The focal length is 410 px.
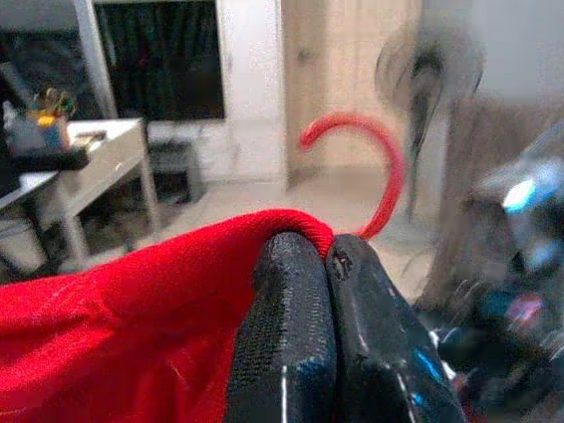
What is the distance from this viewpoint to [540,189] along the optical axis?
7.37 inches

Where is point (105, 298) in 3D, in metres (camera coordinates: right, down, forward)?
(-0.050, 0.024, 0.113)

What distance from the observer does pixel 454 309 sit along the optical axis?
0.209m

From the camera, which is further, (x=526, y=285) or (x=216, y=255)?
(x=526, y=285)

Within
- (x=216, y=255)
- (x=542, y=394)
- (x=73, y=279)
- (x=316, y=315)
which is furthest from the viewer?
(x=542, y=394)

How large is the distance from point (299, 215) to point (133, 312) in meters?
0.055

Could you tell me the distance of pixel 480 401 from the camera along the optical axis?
0.193 meters

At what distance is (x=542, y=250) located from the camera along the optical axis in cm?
18.8

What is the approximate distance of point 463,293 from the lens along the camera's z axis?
0.213 meters

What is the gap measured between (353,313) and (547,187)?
0.169m

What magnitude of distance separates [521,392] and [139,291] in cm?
17.9

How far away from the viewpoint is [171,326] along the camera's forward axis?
0.376 feet

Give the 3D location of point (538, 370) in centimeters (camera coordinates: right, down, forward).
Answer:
(11.6, 7.2, 17.8)

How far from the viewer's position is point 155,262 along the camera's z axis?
10.2cm

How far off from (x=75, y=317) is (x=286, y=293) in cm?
8.1

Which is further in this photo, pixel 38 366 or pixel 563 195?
pixel 563 195

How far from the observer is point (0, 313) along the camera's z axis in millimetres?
122

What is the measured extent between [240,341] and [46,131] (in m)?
1.097

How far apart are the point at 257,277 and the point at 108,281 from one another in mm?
58

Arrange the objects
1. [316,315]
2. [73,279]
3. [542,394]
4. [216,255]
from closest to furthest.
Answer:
1. [316,315]
2. [216,255]
3. [73,279]
4. [542,394]

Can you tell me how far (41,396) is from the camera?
12.0 cm

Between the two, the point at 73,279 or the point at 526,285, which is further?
the point at 526,285

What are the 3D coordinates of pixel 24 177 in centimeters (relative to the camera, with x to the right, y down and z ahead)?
(-59.6, -7.8, 92.5)
